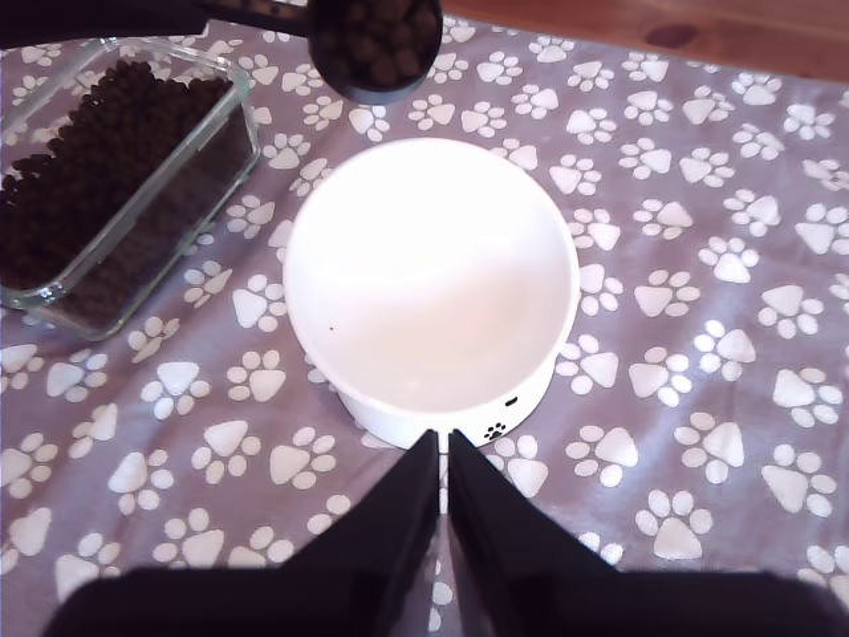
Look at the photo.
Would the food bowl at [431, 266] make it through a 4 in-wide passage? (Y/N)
N
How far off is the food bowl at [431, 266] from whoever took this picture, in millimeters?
305 mm
